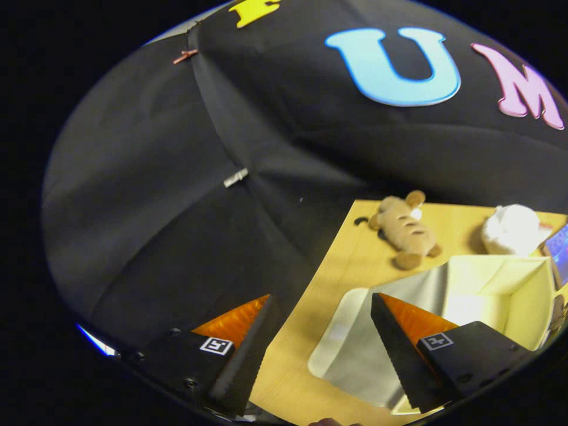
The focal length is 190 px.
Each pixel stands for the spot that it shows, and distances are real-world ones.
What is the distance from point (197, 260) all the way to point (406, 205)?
0.692m

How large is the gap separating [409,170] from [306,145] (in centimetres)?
37.0

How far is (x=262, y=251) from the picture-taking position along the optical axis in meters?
0.801

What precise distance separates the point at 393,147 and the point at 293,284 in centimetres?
76.3

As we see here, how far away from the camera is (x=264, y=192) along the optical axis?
0.802m

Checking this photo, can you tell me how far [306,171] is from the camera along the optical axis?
2.401 feet

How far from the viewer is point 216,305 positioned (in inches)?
24.66

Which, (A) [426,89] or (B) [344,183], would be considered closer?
(A) [426,89]

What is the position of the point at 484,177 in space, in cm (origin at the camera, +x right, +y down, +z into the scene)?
(58.5, -14.0, 33.7)

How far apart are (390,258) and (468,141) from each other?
0.448 meters

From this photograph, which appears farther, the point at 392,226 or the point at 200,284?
the point at 200,284

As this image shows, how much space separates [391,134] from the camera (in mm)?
451

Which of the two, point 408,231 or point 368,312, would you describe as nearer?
point 368,312

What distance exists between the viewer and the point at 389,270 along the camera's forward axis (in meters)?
0.389

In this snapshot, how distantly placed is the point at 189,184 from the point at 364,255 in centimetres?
60.9

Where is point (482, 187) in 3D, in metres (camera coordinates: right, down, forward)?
(0.603, -0.105, 0.360)

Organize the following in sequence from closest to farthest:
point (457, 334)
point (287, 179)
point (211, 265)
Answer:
1. point (457, 334)
2. point (211, 265)
3. point (287, 179)

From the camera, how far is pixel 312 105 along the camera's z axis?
51.3 centimetres

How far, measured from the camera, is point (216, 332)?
0.280 ft

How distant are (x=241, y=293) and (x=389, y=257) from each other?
0.576 metres

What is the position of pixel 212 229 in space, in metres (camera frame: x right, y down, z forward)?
(-0.261, 0.065, 0.663)

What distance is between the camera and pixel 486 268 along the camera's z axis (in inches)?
6.01

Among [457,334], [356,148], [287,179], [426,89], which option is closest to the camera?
[457,334]
